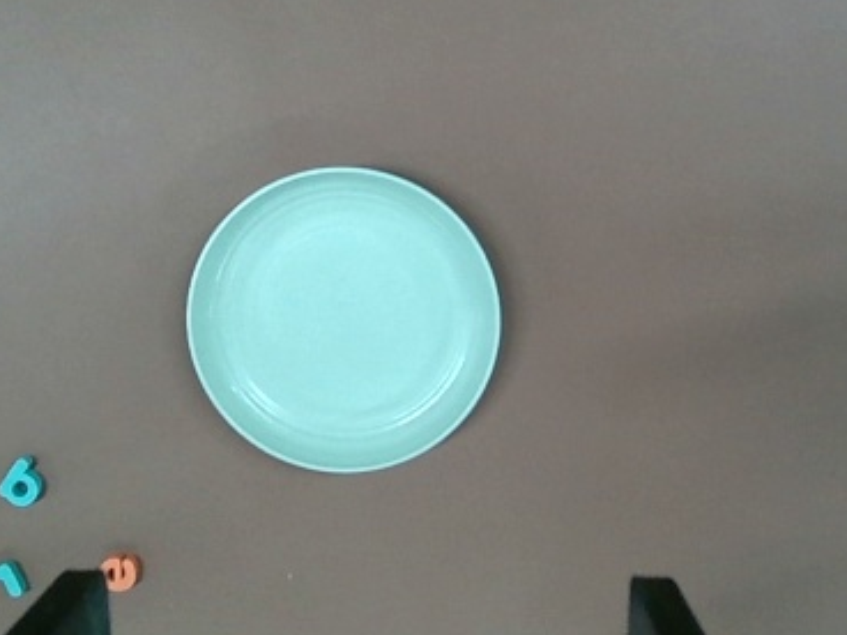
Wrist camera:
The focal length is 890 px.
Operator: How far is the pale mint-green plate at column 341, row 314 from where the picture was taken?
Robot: Close to 22.9 in.
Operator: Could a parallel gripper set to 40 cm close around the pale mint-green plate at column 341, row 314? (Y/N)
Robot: Y.
